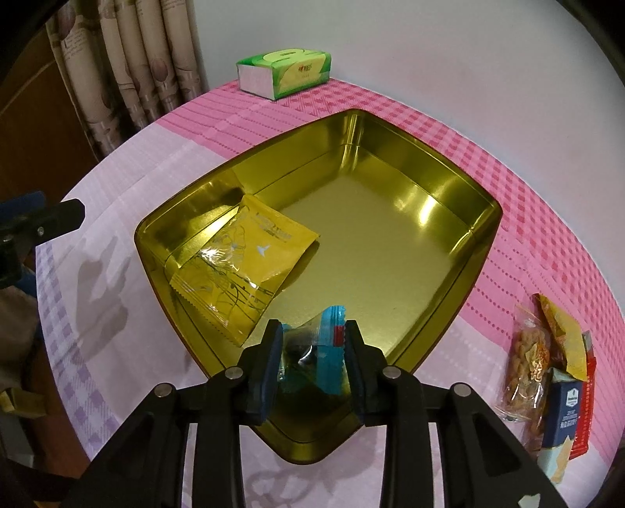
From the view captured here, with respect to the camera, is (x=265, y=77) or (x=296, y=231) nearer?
(x=296, y=231)

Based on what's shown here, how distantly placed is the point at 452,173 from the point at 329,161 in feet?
0.400

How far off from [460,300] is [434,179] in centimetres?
13.3

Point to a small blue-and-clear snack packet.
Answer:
[324,352]

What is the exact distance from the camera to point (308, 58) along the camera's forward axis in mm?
279

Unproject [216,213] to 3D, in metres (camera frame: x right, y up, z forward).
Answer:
(-0.077, 0.042, 0.183)

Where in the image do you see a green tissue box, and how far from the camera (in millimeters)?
(285, 72), 272 millimeters

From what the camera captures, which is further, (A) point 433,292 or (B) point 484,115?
(B) point 484,115

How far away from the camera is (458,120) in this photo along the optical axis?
0.281 metres

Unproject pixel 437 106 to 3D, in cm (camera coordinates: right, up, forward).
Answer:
(20.5, 25.8, 28.8)

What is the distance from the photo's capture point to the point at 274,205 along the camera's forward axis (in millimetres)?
200

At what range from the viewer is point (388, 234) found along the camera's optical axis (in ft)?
0.629

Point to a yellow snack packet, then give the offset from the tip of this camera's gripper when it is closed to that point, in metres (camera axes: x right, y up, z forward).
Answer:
[242,270], offset (-0.046, 0.033, 0.025)

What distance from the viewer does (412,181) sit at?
0.718ft

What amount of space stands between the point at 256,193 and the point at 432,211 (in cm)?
16.4

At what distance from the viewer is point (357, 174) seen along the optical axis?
0.223 m

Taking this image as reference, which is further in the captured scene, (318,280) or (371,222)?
(371,222)

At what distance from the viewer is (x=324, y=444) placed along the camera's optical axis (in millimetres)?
87

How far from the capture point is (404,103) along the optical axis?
0.324 m

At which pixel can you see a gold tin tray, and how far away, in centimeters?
(449, 180), 18.3 centimeters

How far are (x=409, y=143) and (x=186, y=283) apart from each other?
8.80 inches
